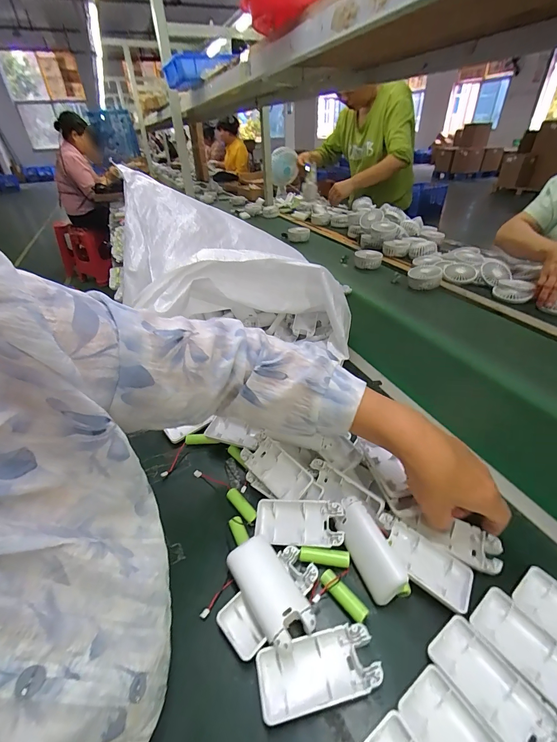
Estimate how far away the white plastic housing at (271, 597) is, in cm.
30.9
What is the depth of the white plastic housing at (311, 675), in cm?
26.7
